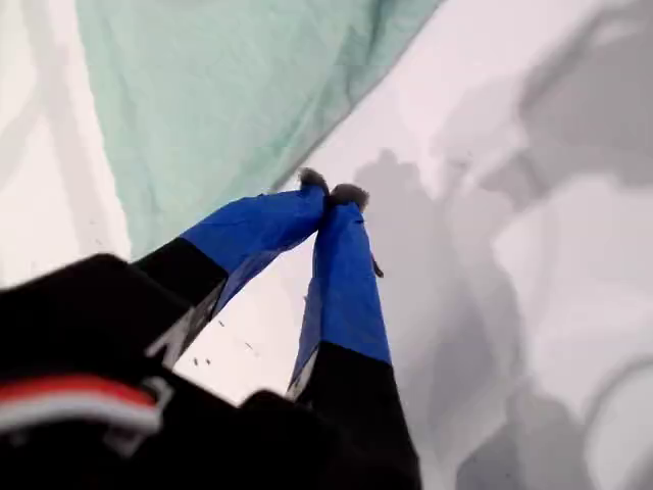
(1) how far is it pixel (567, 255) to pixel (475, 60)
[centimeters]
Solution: approximately 7 cm
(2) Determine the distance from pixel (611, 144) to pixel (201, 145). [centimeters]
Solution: approximately 17 cm
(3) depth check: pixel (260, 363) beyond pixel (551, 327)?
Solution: yes
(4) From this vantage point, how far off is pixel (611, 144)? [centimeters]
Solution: approximately 15 cm
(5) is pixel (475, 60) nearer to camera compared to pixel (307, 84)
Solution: yes
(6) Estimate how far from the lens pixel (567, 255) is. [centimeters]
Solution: approximately 16 cm
